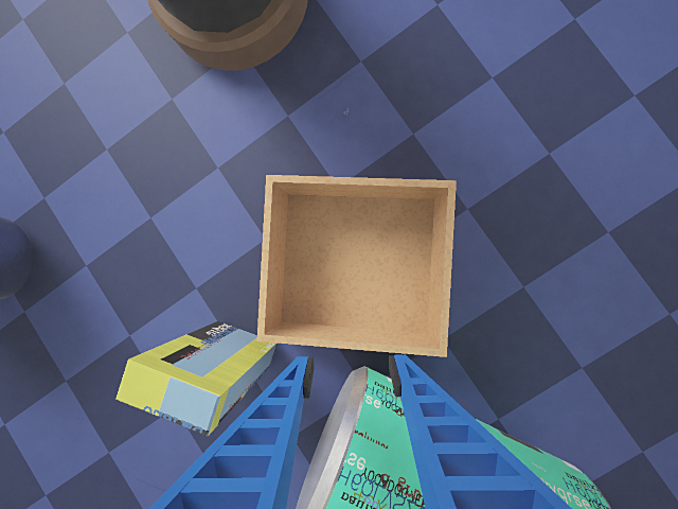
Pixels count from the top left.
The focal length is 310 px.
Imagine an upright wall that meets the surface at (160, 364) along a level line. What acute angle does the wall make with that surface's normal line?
90 degrees

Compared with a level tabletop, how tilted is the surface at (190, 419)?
0 degrees

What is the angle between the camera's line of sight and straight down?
5 degrees

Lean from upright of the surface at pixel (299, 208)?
90 degrees

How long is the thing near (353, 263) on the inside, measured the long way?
82 millimetres

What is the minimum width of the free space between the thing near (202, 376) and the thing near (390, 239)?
9 millimetres

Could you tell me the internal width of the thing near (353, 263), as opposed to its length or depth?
73 millimetres

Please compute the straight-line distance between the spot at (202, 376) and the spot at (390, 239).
112 millimetres

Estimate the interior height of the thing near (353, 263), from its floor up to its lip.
29 millimetres

